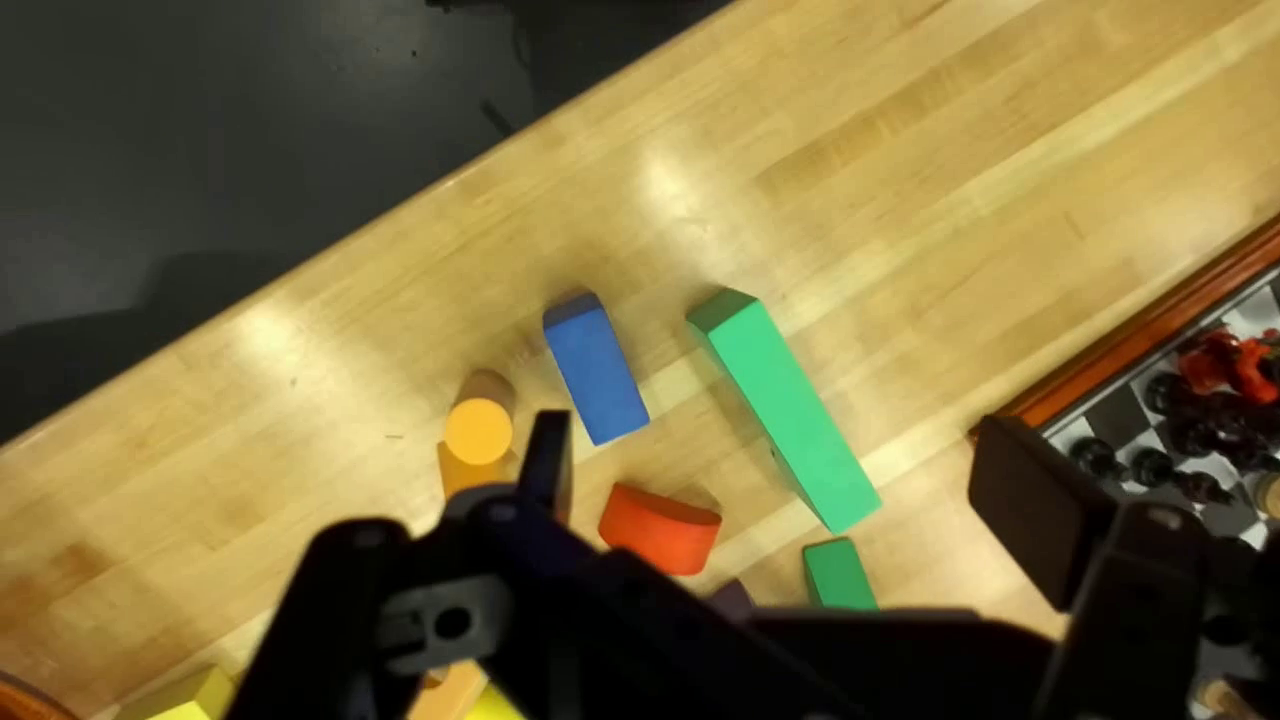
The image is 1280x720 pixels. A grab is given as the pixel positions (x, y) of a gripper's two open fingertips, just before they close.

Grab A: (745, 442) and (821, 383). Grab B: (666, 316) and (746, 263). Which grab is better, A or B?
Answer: A

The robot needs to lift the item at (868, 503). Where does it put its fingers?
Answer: [[743, 435], [819, 384]]

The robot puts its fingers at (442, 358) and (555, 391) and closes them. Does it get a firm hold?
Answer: No

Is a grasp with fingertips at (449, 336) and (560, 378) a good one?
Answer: No

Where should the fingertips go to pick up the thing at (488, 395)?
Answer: [[438, 400], [530, 432]]

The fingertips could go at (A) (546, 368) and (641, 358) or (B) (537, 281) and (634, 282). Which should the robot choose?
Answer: A

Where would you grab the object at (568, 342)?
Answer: [[551, 386], [638, 349]]

